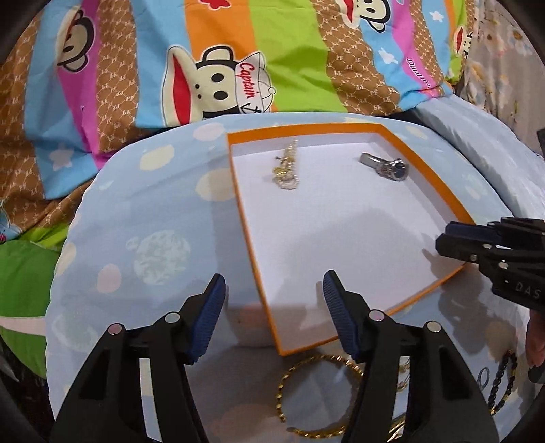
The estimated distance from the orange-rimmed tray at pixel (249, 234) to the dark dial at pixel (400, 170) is 18.4 centimeters.
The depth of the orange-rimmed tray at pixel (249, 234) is 14.6 centimeters.
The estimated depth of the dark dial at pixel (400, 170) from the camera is 20.2 centimeters.
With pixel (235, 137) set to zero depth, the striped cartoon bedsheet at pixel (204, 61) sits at 6.0 centimeters.
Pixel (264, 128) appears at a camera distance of 21.9 centimeters.
